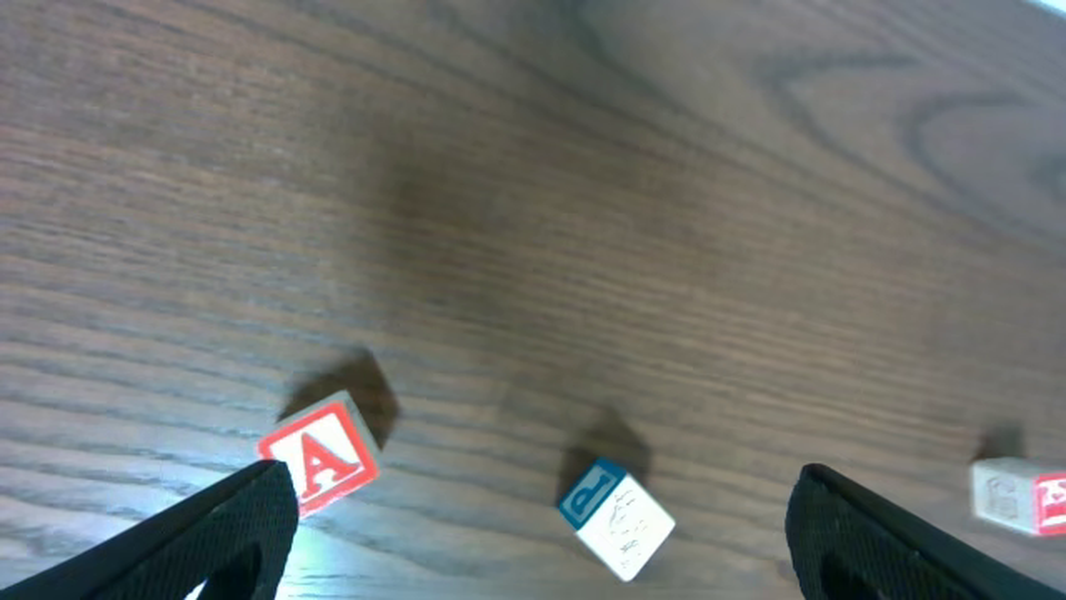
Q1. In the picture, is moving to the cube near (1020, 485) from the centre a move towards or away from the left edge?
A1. away from

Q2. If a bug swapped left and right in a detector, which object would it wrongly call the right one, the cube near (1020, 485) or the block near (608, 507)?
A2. the block

